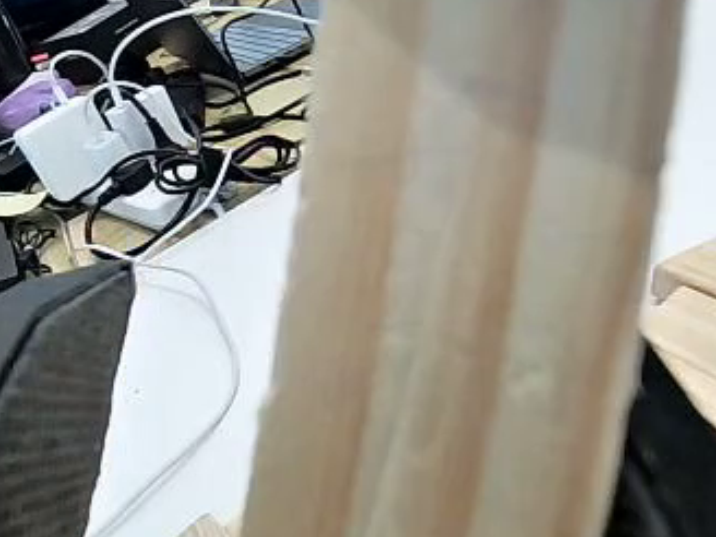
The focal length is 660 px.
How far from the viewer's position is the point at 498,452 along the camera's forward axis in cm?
5.4

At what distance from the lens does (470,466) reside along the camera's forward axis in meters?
0.05

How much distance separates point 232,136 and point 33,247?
0.23 m

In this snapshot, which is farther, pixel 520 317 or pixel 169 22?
pixel 169 22

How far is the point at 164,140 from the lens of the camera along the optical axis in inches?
23.11

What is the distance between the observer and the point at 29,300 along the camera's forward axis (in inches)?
2.95

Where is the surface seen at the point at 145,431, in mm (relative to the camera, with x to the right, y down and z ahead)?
(-114, 86, 343)

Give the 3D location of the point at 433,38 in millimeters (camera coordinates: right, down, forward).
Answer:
(6, -18, 53)

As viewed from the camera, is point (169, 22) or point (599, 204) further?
point (169, 22)

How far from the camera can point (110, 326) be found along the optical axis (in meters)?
0.09

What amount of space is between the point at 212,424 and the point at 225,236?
19.1cm

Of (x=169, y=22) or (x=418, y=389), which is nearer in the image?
(x=418, y=389)

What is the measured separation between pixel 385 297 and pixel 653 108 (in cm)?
2.5

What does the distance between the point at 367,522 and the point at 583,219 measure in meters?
0.03

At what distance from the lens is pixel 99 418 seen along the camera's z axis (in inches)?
3.32

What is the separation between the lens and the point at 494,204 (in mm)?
53

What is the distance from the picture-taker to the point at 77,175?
592 millimetres

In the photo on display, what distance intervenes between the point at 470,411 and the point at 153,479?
0.969 feet

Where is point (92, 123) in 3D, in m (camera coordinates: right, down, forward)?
(-0.242, -0.133, 0.582)

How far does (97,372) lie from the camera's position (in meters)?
0.08
